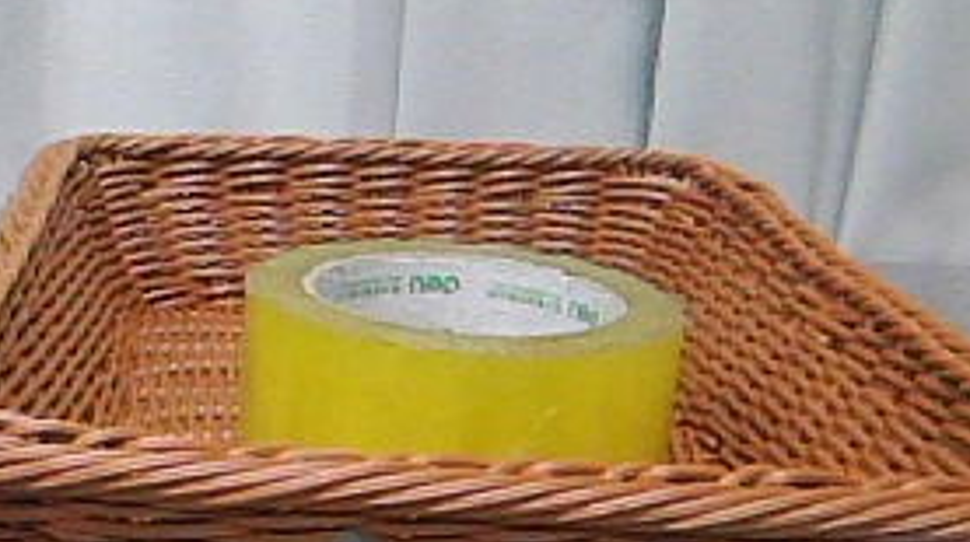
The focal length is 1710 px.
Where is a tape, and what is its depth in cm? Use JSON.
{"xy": [418, 347], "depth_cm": 38.7}
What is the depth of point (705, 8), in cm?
76.1
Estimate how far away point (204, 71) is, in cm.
77.2
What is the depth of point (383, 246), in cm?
48.1
